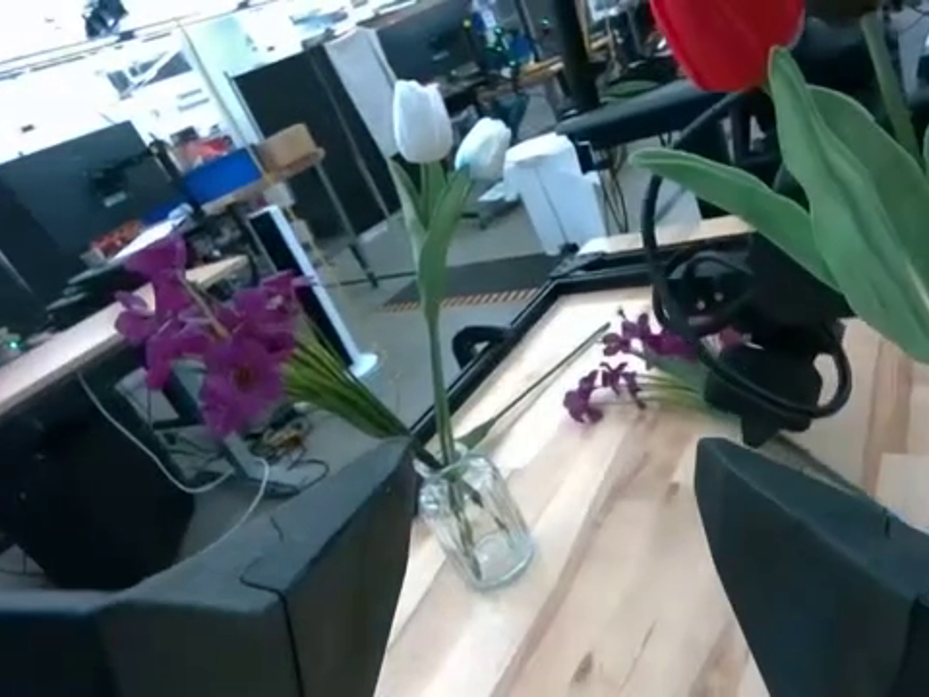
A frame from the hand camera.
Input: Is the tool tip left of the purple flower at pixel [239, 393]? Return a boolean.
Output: false
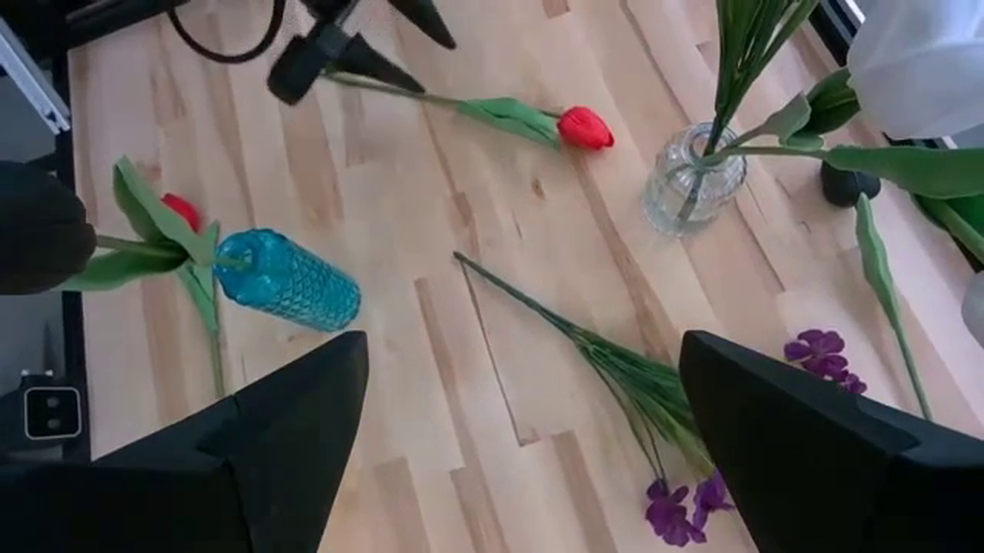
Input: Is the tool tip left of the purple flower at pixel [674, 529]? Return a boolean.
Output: true
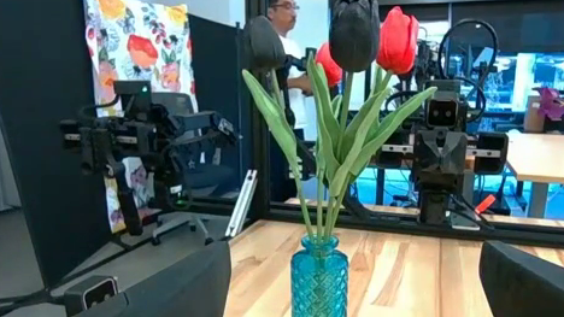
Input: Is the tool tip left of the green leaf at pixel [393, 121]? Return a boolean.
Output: true
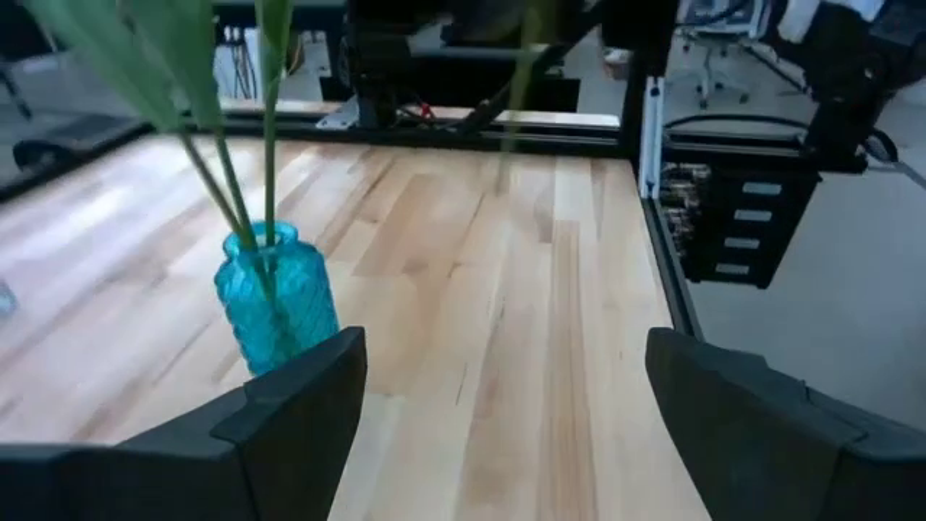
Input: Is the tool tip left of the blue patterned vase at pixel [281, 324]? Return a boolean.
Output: false
